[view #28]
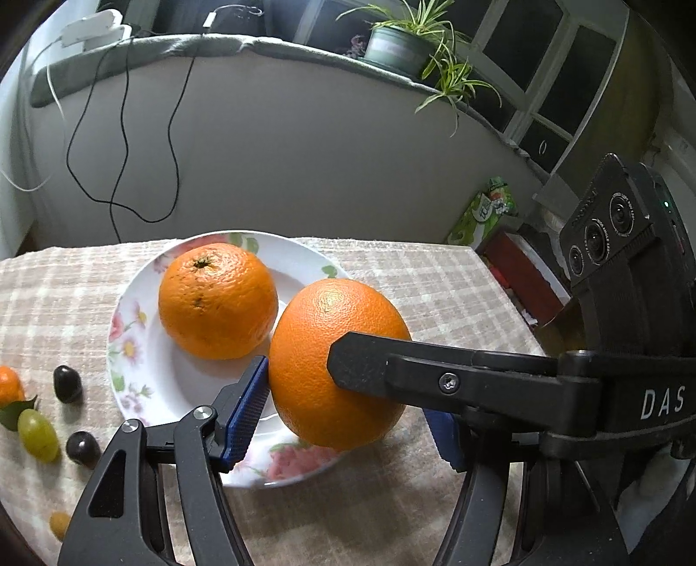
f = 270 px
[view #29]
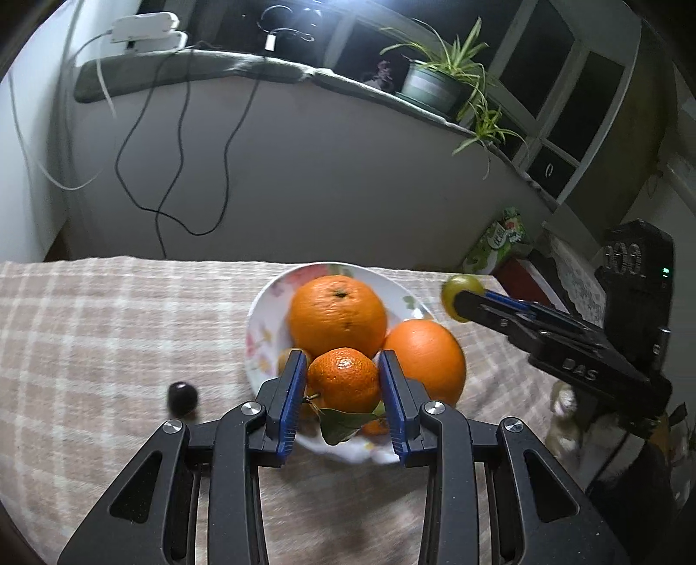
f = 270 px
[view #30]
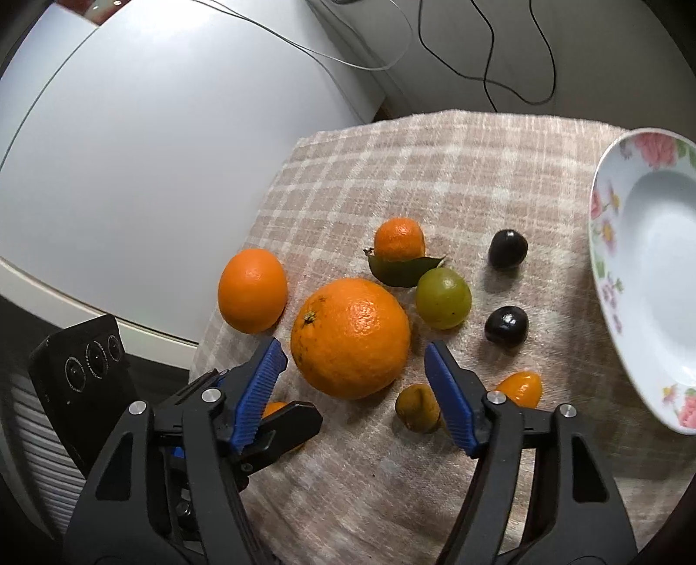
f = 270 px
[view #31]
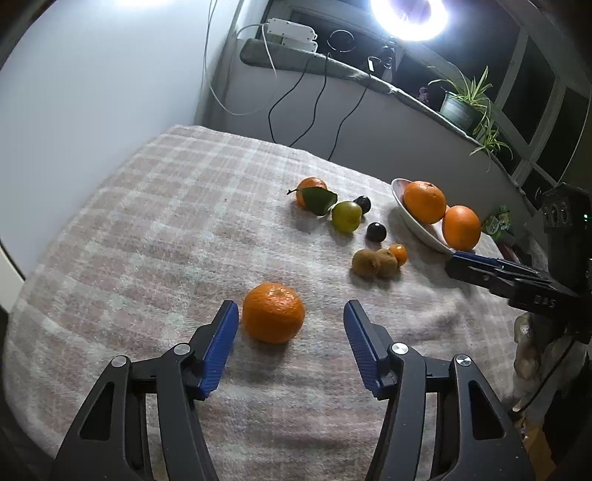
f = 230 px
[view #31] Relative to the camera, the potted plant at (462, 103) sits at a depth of 506 mm.
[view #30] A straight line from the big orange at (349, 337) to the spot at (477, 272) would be 90 mm long.
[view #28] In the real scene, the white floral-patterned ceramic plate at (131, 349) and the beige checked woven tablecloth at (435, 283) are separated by 303 mm, point to point.
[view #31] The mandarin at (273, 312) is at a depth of 129 mm.
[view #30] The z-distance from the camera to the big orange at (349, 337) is 133 mm.
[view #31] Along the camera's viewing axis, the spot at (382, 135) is 596 mm out.
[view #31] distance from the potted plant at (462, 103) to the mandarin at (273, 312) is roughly 894 mm
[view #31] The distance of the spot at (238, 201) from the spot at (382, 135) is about 570 mm.
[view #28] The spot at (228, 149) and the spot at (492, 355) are 510 mm apart.
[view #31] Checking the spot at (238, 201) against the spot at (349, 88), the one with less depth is the spot at (238, 201).
